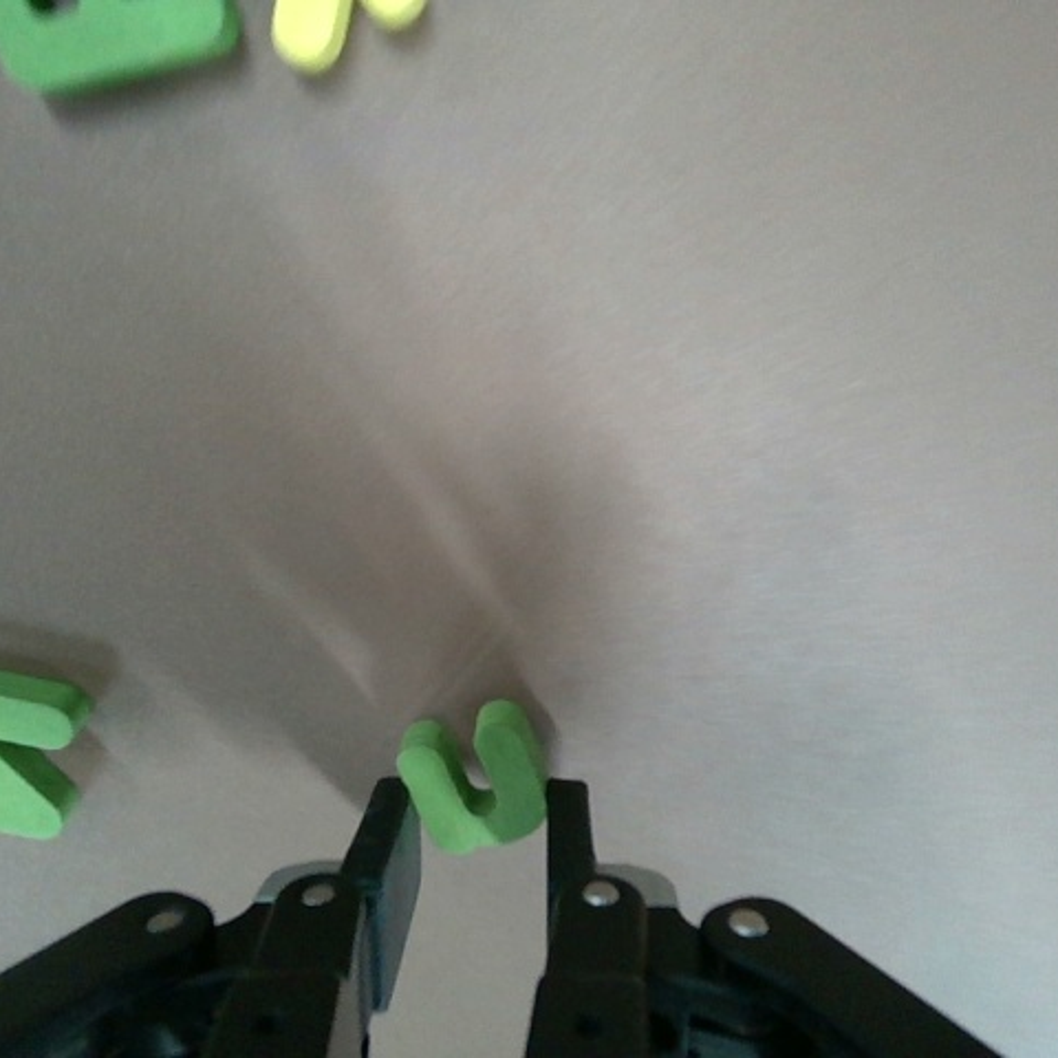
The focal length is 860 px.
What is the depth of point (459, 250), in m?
0.132
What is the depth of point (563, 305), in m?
0.136
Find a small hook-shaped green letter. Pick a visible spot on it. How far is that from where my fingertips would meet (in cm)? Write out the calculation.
Where the fingertips would meet: at (480, 861), depth ~ 16.4 cm
Small hook-shaped green letter: at (466, 816), depth ~ 15.1 cm
Ahead = object depth - fingertip depth = 15.1 - 16.4 = -1.3 cm
Right of the fingertips ~ -0.2 cm
Down from the fingertips ~ -1.3 cm
Total distance = sqrt(ahead**2 + right**2 + down**2) = sqrt((-1.3)**2 + (-0.2)**2 + (-1.3)**2) = 1.8 cm
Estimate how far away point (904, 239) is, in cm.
13.5
